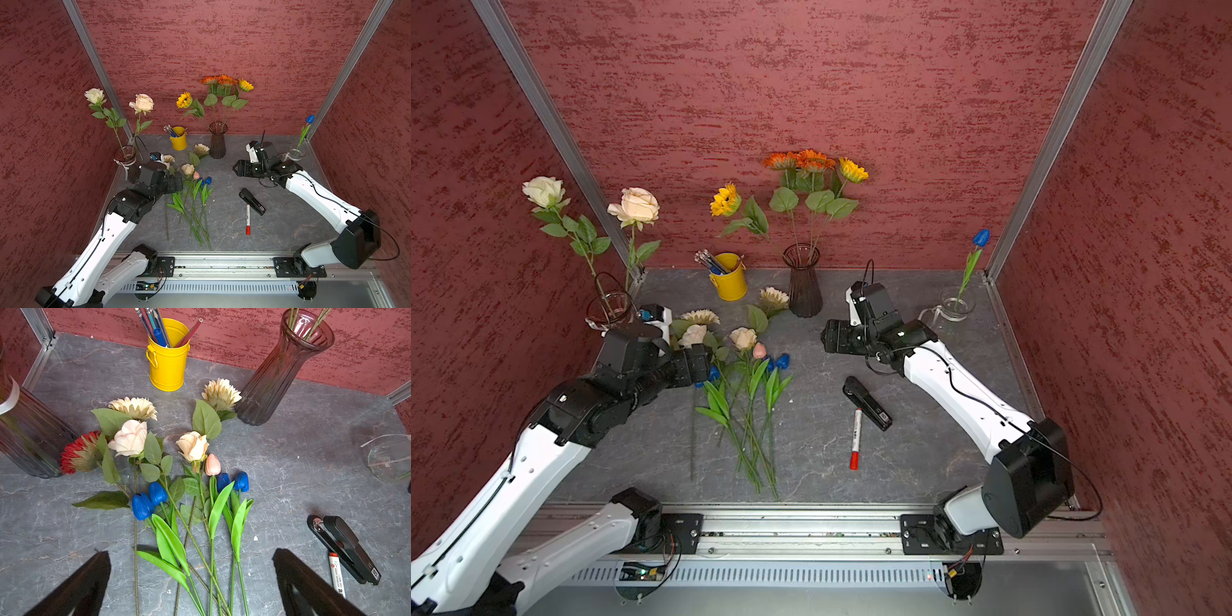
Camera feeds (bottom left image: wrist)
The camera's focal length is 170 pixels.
The left/right gap between the gripper fingers and the pink tulip seen at (213, 464) measures 0.04 m right.
The fingertips would come level with the pink tulip seen at (213, 464) after a forward move of 0.26 m.
